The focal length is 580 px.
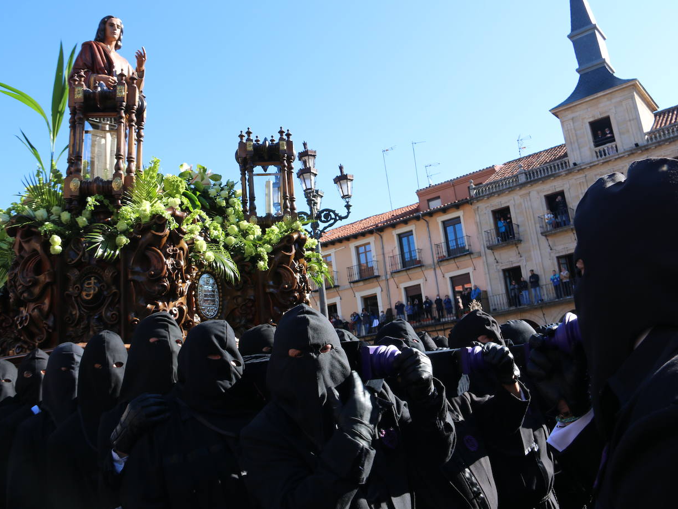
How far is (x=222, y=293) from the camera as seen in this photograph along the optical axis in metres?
7.77

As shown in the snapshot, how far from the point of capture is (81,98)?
6.95 m

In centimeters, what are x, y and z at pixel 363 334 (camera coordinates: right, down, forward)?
(155, 507, 3668)

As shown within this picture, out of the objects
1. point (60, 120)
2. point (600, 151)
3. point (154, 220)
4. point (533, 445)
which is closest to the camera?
point (533, 445)

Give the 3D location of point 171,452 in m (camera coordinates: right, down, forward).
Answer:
(-1.05, 1.24, 3.58)

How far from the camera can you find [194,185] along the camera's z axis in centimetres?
872

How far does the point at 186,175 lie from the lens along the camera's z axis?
344 inches

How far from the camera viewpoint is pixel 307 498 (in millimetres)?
2749

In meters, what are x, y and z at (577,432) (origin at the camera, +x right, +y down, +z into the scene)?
(0.96, 0.71, 2.34)

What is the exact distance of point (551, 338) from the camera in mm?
2339

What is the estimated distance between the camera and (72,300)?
6484 millimetres

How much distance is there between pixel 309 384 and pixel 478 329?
8.69ft

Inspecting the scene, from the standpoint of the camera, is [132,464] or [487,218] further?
[487,218]

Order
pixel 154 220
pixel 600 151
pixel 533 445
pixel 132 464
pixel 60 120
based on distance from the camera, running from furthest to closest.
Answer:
pixel 600 151, pixel 60 120, pixel 154 220, pixel 533 445, pixel 132 464

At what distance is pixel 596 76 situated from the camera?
33200 millimetres

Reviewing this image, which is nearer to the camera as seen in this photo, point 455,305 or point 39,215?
point 39,215

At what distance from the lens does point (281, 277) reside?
816 centimetres

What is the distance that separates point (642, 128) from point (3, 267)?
1223 inches

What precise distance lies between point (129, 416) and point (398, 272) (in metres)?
34.7

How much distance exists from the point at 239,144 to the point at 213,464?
6.23 meters

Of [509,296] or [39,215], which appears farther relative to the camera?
[509,296]

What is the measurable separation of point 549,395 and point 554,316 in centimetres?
3047

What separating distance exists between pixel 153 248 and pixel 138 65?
10.1ft
